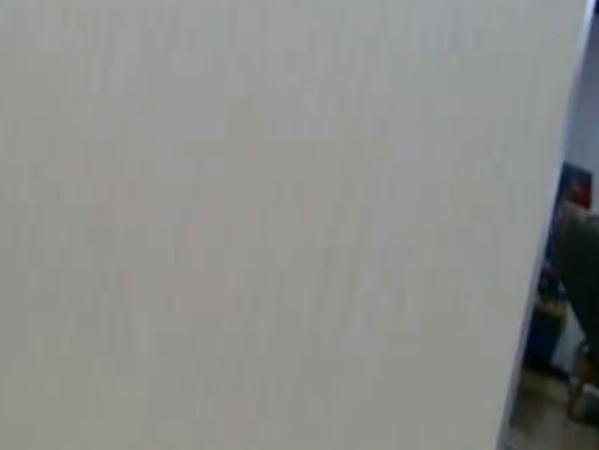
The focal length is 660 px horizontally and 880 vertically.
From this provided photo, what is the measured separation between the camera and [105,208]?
3.638 ft

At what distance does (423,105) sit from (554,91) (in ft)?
0.68

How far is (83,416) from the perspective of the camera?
3.622ft

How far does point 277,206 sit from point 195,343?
22.0 cm

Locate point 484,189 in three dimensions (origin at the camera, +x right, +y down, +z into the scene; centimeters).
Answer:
(29.5, -4.3, 111.3)

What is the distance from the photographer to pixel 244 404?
1105 millimetres

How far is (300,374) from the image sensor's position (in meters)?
1.11

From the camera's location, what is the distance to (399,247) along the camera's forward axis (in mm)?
1110

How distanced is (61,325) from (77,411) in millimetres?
114

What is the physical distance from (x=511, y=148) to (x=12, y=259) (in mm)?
846

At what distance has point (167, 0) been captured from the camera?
3.652 feet

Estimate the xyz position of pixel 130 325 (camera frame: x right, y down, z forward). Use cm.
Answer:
(-28.7, 13.0, 110.7)

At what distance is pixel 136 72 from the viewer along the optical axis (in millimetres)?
1112

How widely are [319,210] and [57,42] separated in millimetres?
498

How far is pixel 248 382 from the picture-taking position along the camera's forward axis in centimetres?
110.5

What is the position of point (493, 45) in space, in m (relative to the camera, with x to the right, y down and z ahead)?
(0.311, -0.217, 1.116)

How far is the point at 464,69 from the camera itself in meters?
1.11

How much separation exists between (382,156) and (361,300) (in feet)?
0.59
